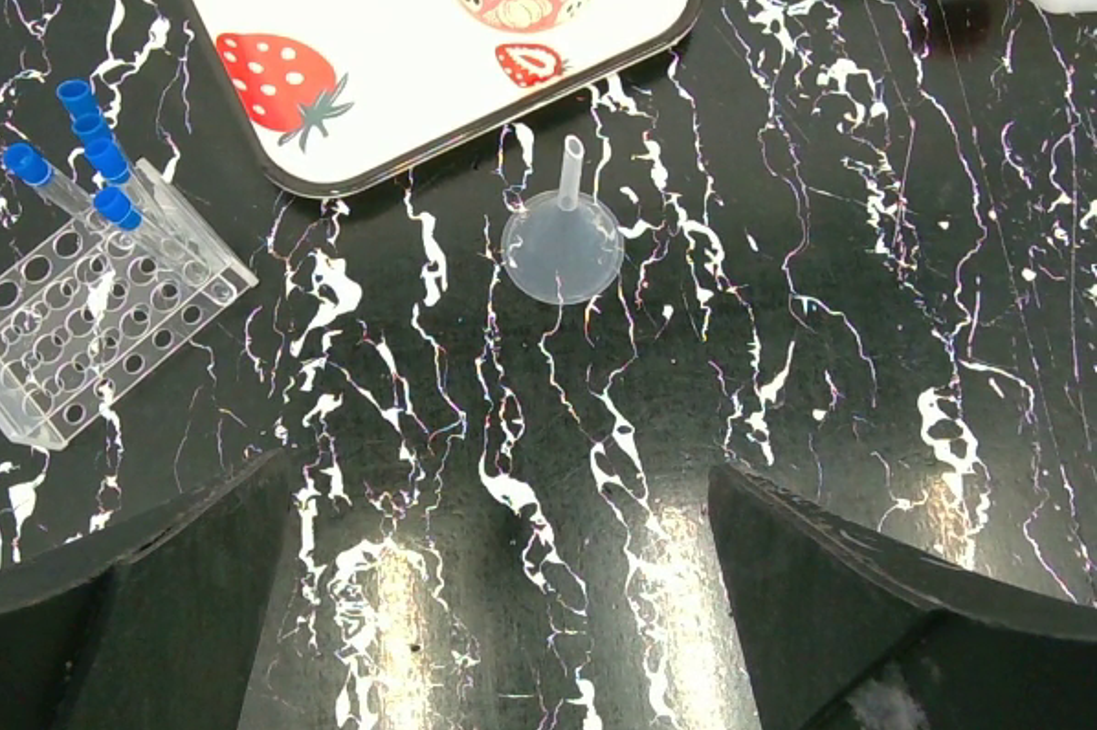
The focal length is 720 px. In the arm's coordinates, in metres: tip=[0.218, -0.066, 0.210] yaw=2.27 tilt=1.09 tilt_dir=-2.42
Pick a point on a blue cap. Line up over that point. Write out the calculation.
Blue cap: pixel (26, 164)
Going straight down, the gripper lands at: (518, 515)
Error right in the picture ≈ -0.205 m
Error up in the picture ≈ 0.137 m
Picture right, in the arm's axes = (cos(yaw), sin(yaw)) = (cos(2.27), sin(2.27)) = (-0.644, 0.765)
Picture up, in the arm's axes = (-sin(yaw), cos(yaw)) = (-0.765, -0.644)
Move = error right * picture right + error up * picture up = -0.205 * (-0.644, 0.765) + 0.137 * (-0.765, -0.644) = (0.027, -0.245) m
Goal = tip + move = (0.218, -0.066) + (0.027, -0.245) = (0.245, -0.311) m
Length of the move = sqrt(0.027^2 + (-0.245)^2) = 0.246 m
Lined up to begin with (within 0.02 m)? 0.246 >= 0.02, so no
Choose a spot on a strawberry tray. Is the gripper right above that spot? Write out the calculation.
Strawberry tray: pixel (353, 33)
Going straight down, the gripper lands at: (518, 515)
Error right in the picture ≈ -0.097 m
Error up in the picture ≈ 0.267 m
Picture right, in the arm's axes = (cos(yaw), sin(yaw)) = (cos(2.27), sin(2.27)) = (-0.644, 0.765)
Picture up, in the arm's axes = (-sin(yaw), cos(yaw)) = (-0.765, -0.644)
Move = error right * picture right + error up * picture up = -0.097 * (-0.644, 0.765) + 0.267 * (-0.765, -0.644) = (-0.142, -0.246) m
Goal = tip + move = (0.218, -0.066) + (-0.142, -0.246) = (0.076, -0.312) m
Length of the move = sqrt((-0.142)^2 + (-0.246)^2) = 0.284 m
Lined up (within 0.02 m)? 0.284 >= 0.02, so no
